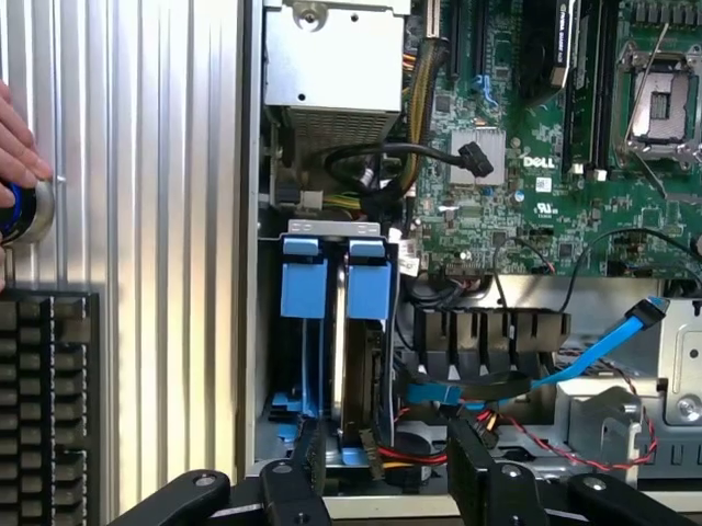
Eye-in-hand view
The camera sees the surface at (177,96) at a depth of 35.6 centimeters.
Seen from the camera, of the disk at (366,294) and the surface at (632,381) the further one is the surface at (632,381).
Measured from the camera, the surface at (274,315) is 24.5 centimeters away.
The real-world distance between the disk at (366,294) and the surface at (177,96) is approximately 26.0 centimeters.
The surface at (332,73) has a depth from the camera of 19.6 centimeters.
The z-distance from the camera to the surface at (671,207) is 36.7 centimeters.
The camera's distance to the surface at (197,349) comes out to 36.9 centimeters.
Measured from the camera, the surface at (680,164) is 36.4 centimeters away.
